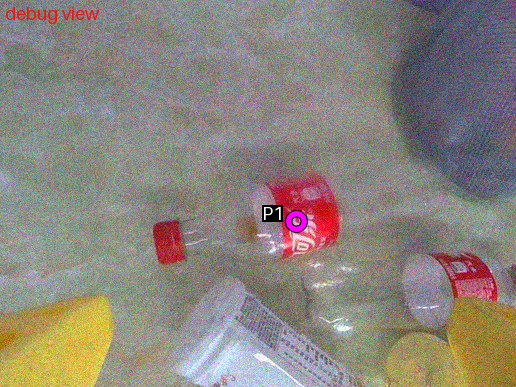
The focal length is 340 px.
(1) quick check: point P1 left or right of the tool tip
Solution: Right.
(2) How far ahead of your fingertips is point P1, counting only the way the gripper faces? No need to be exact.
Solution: ~5 inches.
